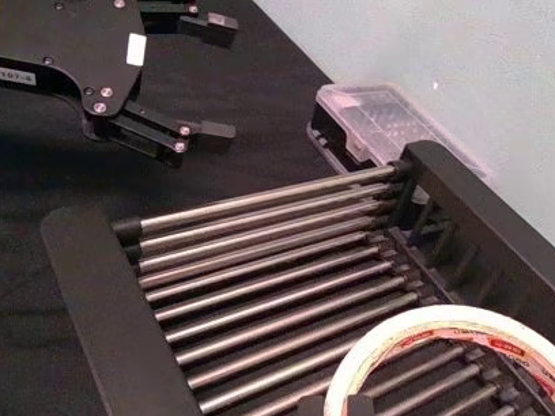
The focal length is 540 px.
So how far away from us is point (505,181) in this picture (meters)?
About 0.443 m
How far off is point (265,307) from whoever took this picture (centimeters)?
About 34.1 cm
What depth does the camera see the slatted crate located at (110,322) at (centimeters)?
About 22.7 cm
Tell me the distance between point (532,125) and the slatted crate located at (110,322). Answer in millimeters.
About 348 mm
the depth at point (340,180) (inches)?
About 13.9 in
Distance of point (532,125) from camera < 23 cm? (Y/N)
N
